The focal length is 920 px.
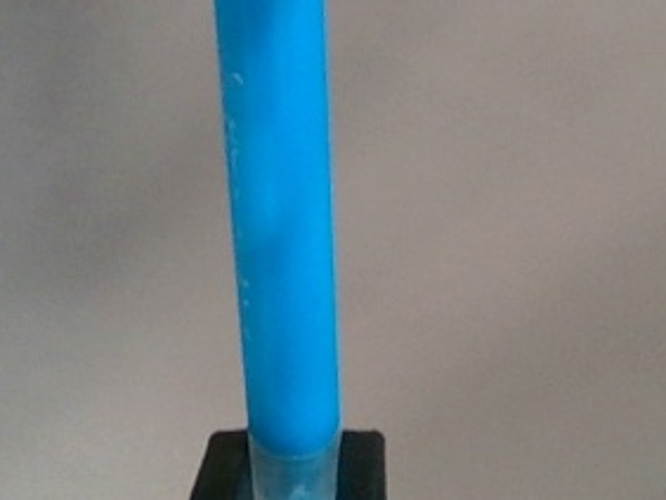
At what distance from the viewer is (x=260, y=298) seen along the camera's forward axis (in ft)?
0.45

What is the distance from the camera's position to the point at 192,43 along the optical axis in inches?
12.01

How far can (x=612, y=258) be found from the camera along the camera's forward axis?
1.383 feet

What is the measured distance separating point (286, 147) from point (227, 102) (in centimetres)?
1.1

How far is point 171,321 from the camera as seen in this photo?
39.3 cm

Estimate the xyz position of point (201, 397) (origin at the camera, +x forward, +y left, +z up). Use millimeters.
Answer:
(431, 60, -67)

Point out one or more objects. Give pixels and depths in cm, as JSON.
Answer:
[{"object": "blue marker", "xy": [275, 170], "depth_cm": 12.7}]

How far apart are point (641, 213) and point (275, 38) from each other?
322 millimetres

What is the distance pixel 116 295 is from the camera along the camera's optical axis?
1.237 feet

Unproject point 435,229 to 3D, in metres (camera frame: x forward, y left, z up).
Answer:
(0.386, -0.043, 0.009)

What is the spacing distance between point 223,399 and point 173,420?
1.00 inches

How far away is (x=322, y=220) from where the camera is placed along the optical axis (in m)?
0.13

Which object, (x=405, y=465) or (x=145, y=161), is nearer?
(x=145, y=161)

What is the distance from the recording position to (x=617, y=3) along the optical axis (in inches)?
12.84

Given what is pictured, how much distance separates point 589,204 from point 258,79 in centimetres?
29.9

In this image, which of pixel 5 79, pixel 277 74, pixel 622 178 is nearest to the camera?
pixel 277 74

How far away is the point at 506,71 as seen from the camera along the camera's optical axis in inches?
13.30

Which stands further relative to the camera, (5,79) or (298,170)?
(5,79)
